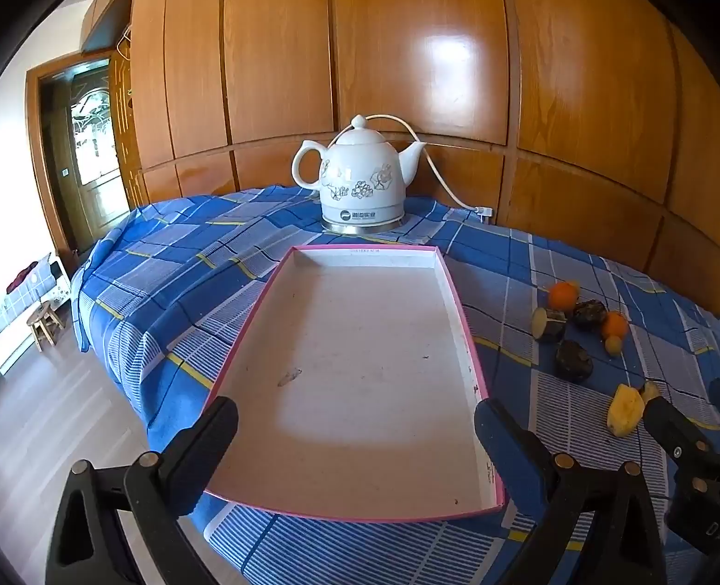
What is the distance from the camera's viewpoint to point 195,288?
300 mm

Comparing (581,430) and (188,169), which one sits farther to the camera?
(188,169)

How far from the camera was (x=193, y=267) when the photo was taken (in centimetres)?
37.6

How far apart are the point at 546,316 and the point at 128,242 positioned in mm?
893

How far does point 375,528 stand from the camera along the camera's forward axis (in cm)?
12.5

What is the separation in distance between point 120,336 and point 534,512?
1.367ft

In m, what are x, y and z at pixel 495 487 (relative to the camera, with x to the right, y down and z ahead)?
(0.077, 0.107, 0.118)

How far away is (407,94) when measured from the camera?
18.86 inches

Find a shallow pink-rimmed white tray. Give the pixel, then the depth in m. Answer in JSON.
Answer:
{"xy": [469, 344], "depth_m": 0.207}

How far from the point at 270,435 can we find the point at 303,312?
5.52 inches

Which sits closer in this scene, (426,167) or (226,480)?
(226,480)

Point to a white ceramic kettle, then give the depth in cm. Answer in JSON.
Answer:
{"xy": [359, 177], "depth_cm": 41.6}

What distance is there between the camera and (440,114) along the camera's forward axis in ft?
1.563

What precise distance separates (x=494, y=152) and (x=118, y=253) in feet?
2.944

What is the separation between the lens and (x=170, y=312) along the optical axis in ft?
0.865

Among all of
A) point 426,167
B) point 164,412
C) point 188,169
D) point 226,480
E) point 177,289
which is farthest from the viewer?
point 188,169

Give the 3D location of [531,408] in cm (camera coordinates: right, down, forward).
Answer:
(13.9, 9.0, 18.4)

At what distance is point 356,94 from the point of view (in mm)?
523

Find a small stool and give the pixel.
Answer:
(40,322)

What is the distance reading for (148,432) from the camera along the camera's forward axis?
18.9cm
